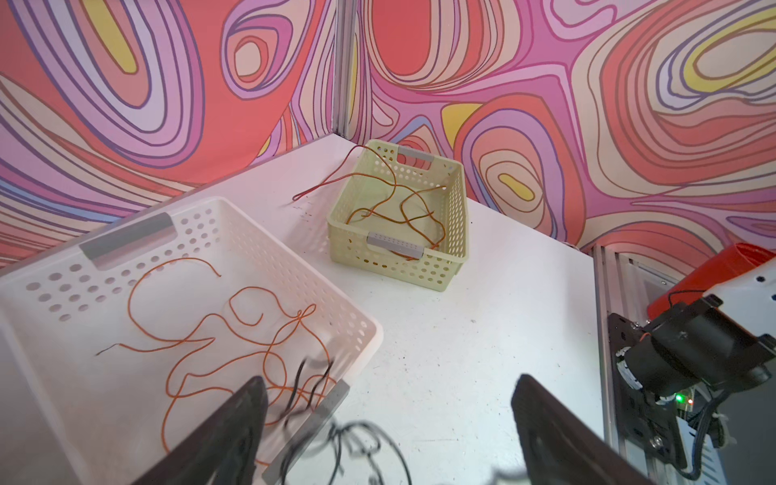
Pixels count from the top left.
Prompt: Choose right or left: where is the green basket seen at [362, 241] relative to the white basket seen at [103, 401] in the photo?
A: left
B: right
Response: B

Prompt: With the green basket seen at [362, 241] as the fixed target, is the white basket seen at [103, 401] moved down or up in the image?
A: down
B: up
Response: B

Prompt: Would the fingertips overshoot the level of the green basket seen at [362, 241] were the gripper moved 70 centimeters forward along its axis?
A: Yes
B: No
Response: A

